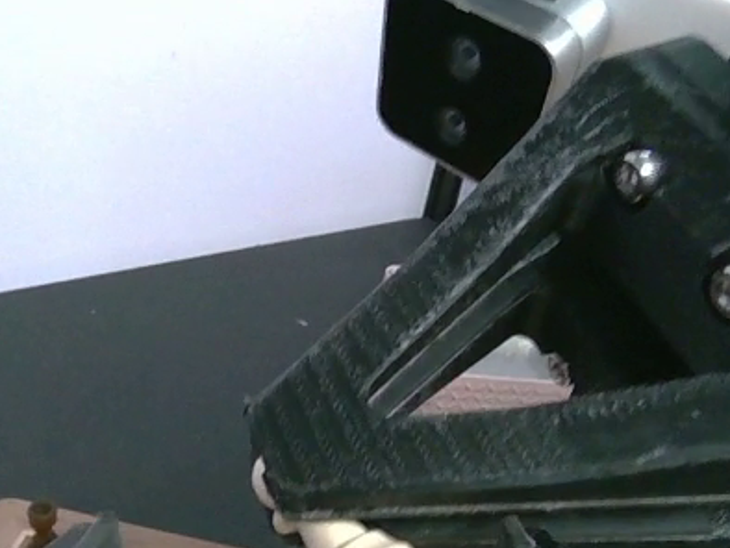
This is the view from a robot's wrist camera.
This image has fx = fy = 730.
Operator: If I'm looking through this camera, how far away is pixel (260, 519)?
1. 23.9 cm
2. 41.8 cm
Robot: 2
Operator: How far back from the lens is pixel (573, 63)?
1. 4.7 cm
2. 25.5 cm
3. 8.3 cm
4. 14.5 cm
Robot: 4
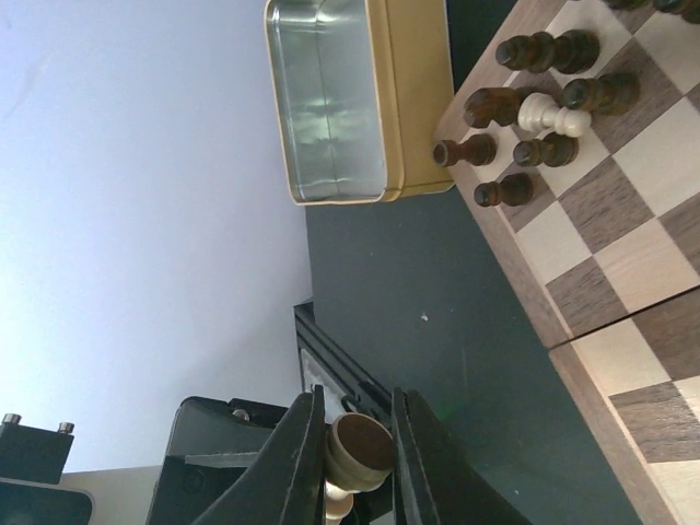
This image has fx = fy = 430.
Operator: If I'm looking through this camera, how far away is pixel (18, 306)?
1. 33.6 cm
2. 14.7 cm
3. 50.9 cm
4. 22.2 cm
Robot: 3
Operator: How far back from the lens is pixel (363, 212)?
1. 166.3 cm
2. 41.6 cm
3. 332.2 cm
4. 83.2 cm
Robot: 2
